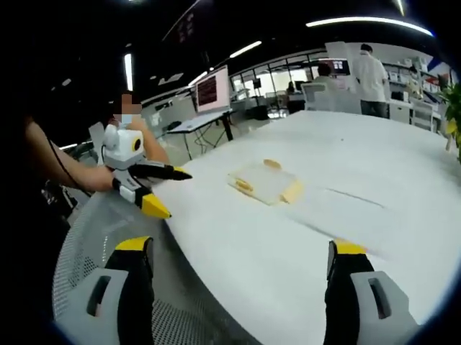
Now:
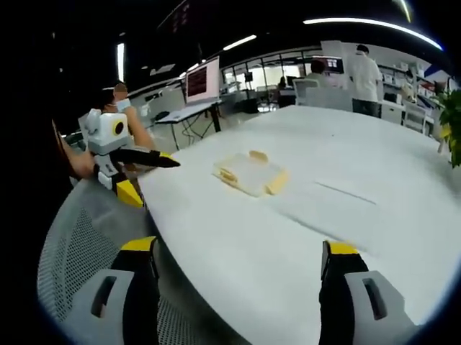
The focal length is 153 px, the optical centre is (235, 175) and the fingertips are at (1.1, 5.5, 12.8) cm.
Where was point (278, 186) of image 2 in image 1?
[292, 194]
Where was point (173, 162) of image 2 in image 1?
[186, 176]
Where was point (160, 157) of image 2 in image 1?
[174, 171]
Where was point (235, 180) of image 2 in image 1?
[250, 189]
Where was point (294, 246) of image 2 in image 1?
[308, 252]
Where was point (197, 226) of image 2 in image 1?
[214, 235]
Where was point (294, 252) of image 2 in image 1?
[309, 258]
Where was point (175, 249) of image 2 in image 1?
[190, 256]
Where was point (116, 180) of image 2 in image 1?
[140, 194]
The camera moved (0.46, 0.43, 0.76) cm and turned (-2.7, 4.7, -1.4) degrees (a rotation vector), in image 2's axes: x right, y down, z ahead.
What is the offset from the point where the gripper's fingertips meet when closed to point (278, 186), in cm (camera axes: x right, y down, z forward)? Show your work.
Match in image 1: (292, 194)
Lens distortion: small
Without the rotation = (292, 194) rotated by (2.7, -4.7, 1.4) degrees = (277, 188)
Disparity in y = 188 - 186 = 2 px, too small to triangulate
Estimated depth: about 29.9 cm
Right of the camera: about 8.5 cm
Down from the camera: about 2.3 cm
Offset = (right, down, depth) - fingertips = (8.5, 2.3, 29.9) - (1.1, 5.5, 12.8) = (7.4, -3.2, 17.1) cm
Is that point where the fingertips would close? no
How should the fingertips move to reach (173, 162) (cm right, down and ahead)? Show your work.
Match in image 1: (186, 176)
Lens distortion: small
Without the rotation = (186, 176) rotated by (2.7, -4.7, 1.4) degrees = (172, 167)
Disparity in y = 167 - 162 = 5 px, too small to triangulate
Estimated depth: about 28.8 cm
Right of the camera: about -12.5 cm
Down from the camera: about -2.5 cm
Offset = (right, down, depth) - fingertips = (-12.5, -2.5, 28.8) - (1.1, 5.5, 12.8) = (-13.6, -8.0, 16.0) cm
Is that point where the fingertips would close? no
